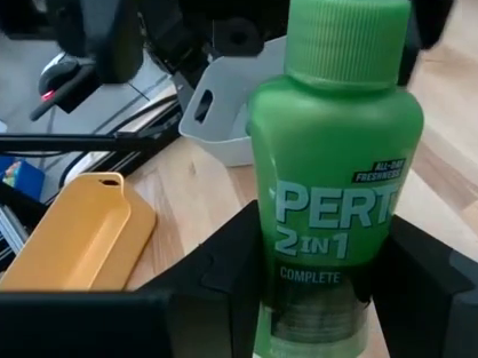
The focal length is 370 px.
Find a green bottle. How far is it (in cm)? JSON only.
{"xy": [336, 122], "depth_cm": 6.6}
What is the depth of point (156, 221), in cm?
50.6
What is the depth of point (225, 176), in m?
0.489
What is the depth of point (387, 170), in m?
0.071
